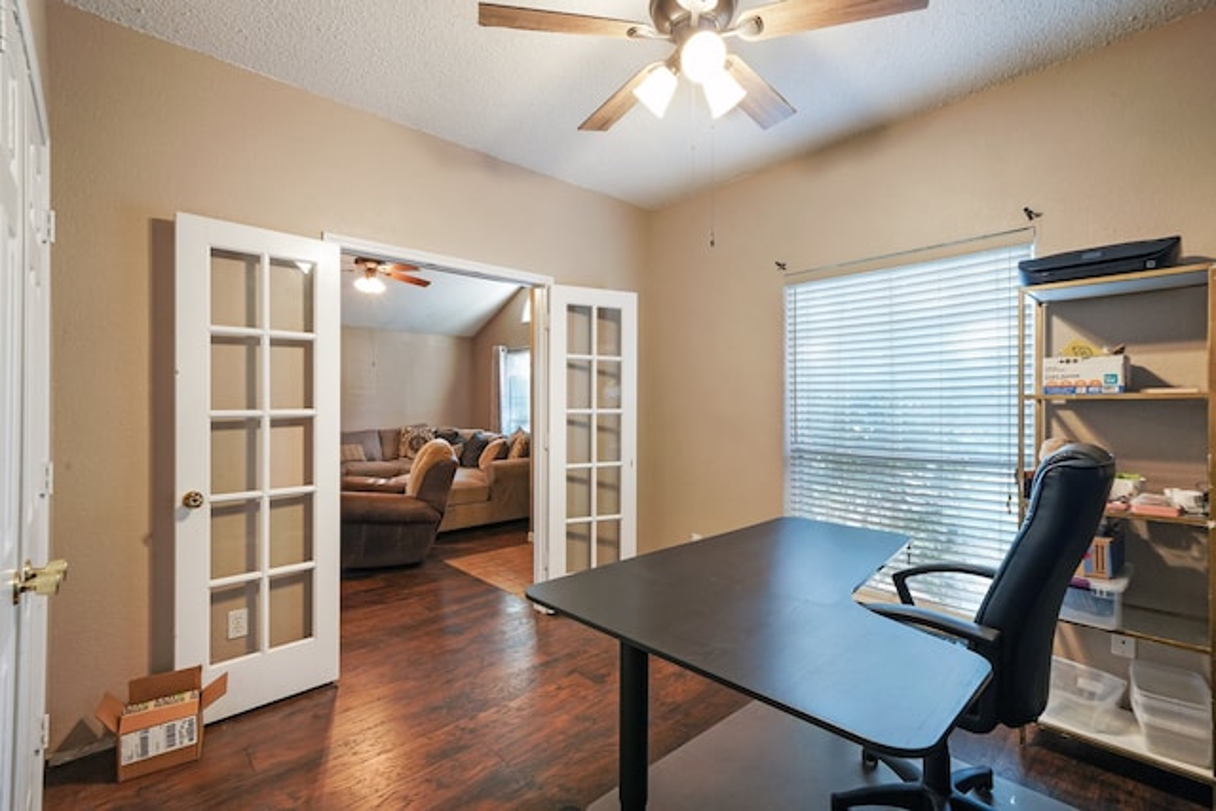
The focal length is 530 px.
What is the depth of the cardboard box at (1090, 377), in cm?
198.6
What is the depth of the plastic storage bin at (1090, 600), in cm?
195.2
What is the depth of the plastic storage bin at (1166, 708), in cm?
181.1
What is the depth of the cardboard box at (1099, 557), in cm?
192.1
